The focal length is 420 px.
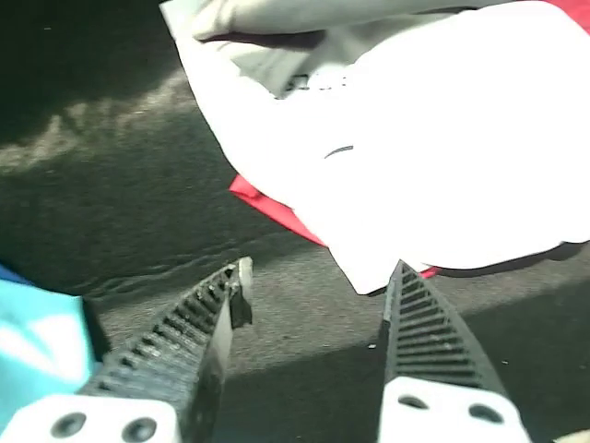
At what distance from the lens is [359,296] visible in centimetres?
27.8

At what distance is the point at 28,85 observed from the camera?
0.265m

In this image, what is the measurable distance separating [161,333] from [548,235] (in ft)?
0.769

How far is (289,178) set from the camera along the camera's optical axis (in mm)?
254

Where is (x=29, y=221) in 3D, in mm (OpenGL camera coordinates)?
(-164, -3, -271)

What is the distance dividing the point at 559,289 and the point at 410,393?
256 mm

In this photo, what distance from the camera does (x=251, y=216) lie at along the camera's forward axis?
0.276 metres

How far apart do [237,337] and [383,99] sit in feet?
0.586

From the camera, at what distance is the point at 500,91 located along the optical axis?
0.236m

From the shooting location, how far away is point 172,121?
0.880 feet

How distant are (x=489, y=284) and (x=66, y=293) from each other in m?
0.277

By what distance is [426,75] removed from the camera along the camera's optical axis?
0.239 meters

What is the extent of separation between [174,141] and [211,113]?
33mm

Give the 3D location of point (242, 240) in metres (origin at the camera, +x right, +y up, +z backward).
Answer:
(-0.028, -0.016, -0.278)

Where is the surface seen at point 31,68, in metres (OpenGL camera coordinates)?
(-0.159, 0.092, -0.264)

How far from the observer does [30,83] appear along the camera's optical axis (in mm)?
265

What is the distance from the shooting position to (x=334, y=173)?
254 millimetres

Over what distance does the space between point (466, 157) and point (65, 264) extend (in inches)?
10.13
